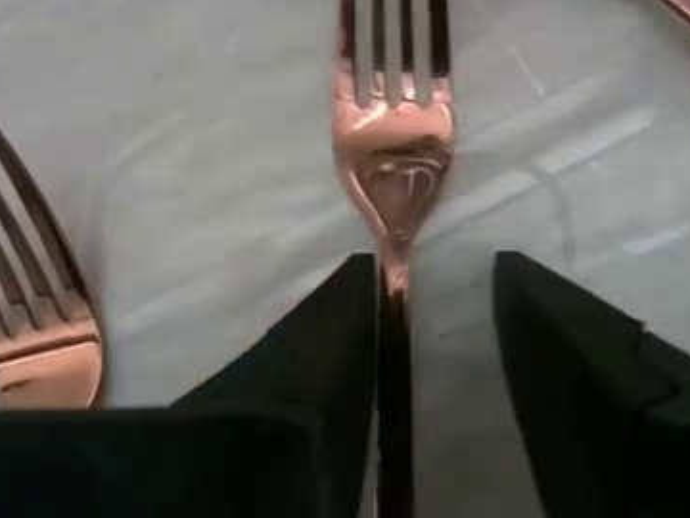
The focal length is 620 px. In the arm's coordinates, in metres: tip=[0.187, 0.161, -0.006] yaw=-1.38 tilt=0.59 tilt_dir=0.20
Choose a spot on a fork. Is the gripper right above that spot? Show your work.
Fork: pixel (391, 127)
Going straight down, the gripper lands at: (440, 287)
Offset right in the image ≈ -0.008 m
Offset up in the image ≈ 0.028 m
Image right, in the arm's axes = (cos(yaw), sin(yaw)) = (cos(-1.38), sin(-1.38)) = (0.190, -0.982)
Image up, in the arm's axes = (-sin(yaw), cos(yaw)) = (0.982, 0.190)
Move = offset right × image right + offset up × image up = -0.008 × (0.190, -0.982) + 0.028 × (0.982, 0.190) = (0.026, 0.013) m
Target = tip + move = (0.187, 0.161) + (0.026, 0.013) = (0.213, 0.174) m
Distance to move = √(0.026² + 0.013²) = 0.029 m
Lined up (within 0.02 m)? 0.029 ≥ 0.02, so no
